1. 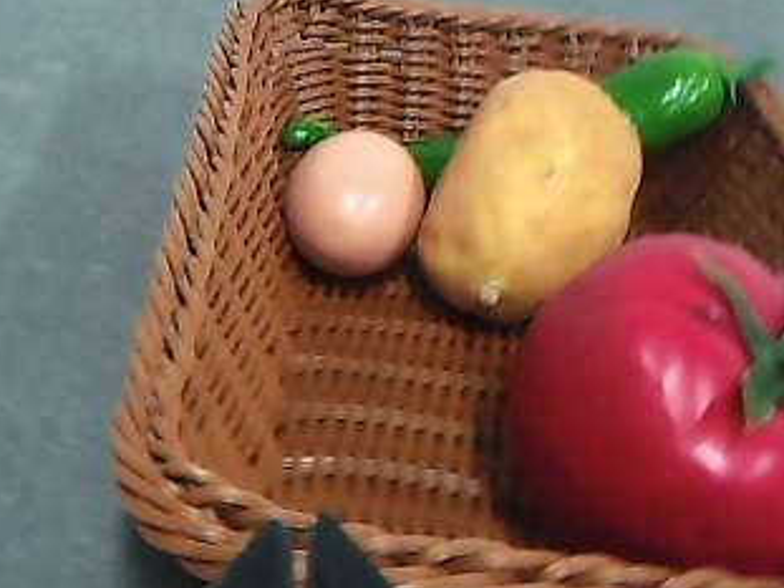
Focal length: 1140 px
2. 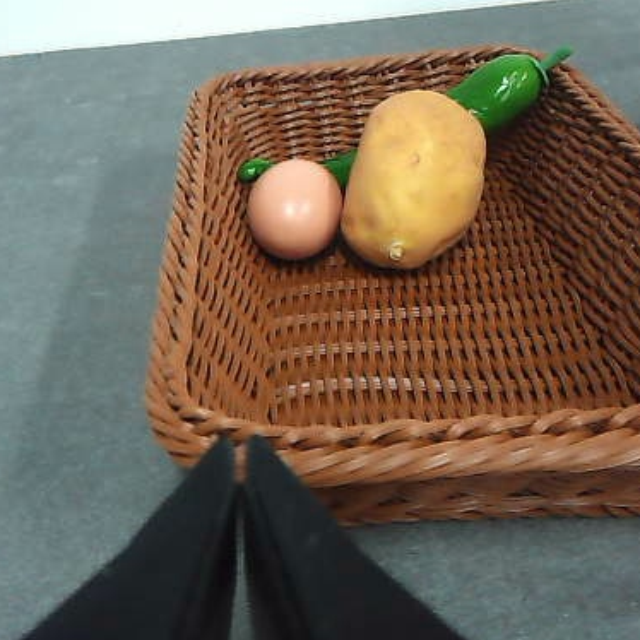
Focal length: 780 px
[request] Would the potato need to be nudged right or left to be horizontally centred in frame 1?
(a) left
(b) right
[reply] (a) left
